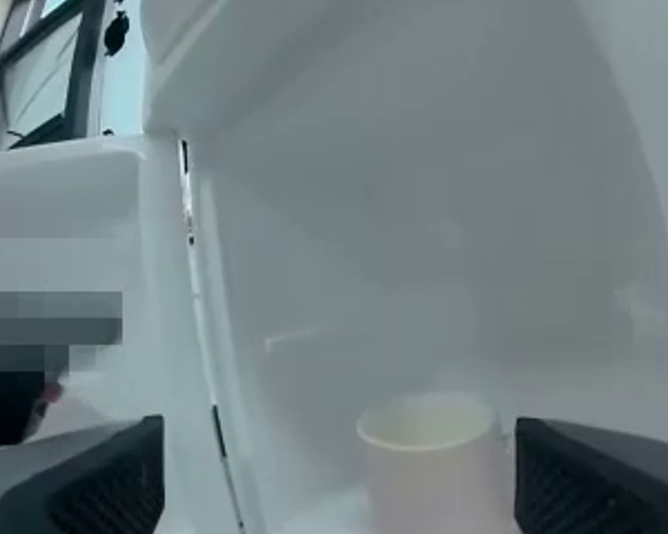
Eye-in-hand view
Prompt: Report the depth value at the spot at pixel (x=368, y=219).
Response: About 28.9 cm

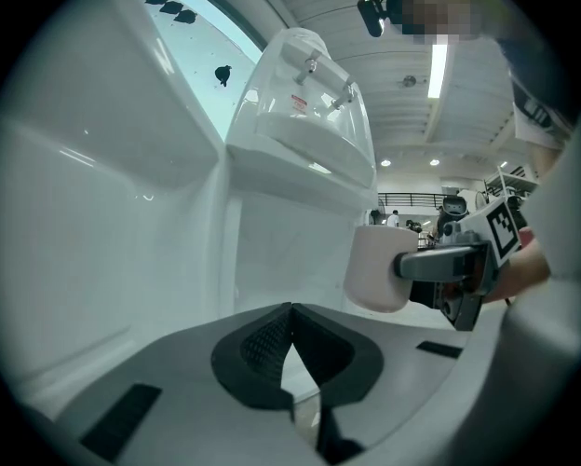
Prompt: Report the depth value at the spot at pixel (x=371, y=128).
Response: About 236.9 cm

